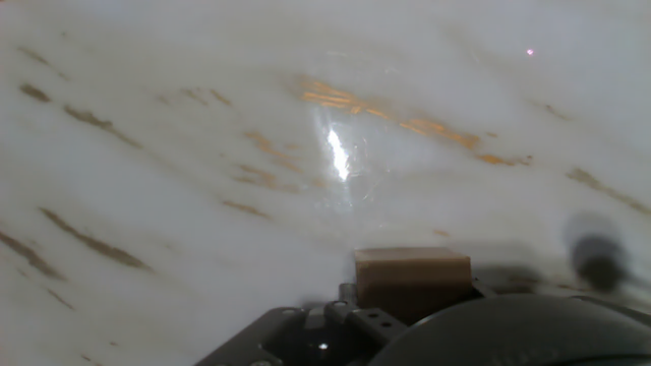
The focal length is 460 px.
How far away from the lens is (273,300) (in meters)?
0.246

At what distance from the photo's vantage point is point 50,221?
257mm

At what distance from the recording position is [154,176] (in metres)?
0.255

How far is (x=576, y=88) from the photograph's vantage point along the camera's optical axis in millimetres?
242

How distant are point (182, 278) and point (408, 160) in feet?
0.452

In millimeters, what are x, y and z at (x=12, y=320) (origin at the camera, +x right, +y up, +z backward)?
(-177, -75, -254)

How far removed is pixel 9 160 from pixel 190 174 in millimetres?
105

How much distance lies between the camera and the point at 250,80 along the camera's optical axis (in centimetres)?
25.5

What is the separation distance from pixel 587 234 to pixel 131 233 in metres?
0.242

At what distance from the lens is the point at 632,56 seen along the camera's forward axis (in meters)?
0.241

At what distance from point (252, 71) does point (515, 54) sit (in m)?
0.142

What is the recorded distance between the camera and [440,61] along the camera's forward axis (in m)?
0.248

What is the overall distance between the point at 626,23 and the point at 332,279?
0.674 ft

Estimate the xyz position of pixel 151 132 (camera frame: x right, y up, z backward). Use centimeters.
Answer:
(-10.1, 2.9, -25.6)

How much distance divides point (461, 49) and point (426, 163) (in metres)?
0.064

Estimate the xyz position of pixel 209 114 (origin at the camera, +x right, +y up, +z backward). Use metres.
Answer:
(-0.068, 0.039, -0.255)

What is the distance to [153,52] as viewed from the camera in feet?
0.851

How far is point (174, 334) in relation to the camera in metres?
0.249
